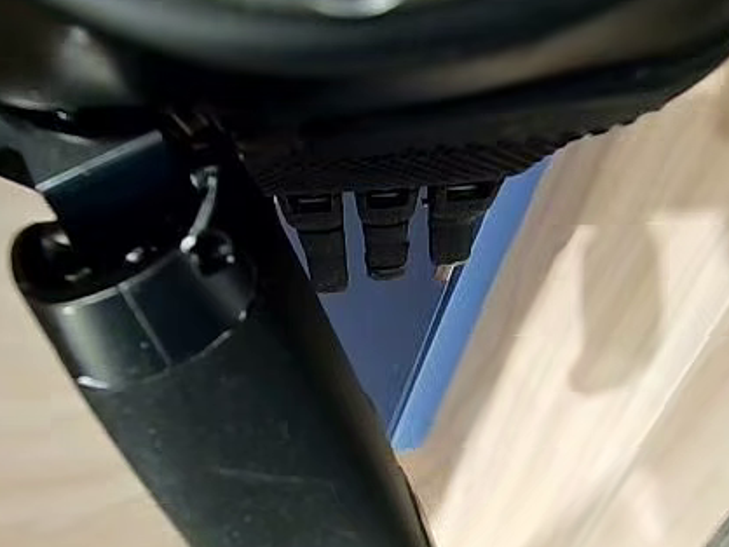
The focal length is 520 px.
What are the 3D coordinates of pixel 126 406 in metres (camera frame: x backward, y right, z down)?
(-0.063, -0.030, 0.017)

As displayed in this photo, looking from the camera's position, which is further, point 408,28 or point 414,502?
point 414,502

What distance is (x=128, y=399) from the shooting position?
62 millimetres

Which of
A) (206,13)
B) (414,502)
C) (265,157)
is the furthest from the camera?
(414,502)

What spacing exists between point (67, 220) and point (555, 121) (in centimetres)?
5.6

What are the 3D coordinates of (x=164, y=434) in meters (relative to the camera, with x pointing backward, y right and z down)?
(-0.065, -0.026, 0.021)

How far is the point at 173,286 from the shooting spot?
59mm

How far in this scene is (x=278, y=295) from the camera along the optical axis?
0.068 metres

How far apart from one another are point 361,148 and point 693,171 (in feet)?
0.818

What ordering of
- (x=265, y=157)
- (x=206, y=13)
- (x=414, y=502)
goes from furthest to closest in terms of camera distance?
(x=414, y=502) → (x=265, y=157) → (x=206, y=13)

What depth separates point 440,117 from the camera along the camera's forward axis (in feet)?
0.193

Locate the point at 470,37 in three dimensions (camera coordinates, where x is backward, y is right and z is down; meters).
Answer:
(-0.050, 0.009, -0.021)

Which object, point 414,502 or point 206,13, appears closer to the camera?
point 206,13

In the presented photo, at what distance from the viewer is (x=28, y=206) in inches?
11.14

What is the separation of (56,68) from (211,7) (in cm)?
1.7

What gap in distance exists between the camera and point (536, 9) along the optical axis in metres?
0.049

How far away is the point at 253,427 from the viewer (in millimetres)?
69

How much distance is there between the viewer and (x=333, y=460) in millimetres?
76

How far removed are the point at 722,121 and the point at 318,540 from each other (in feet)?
0.870

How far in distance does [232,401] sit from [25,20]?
4.5cm

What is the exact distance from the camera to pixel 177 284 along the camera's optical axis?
0.195 ft

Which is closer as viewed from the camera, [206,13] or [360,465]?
[206,13]
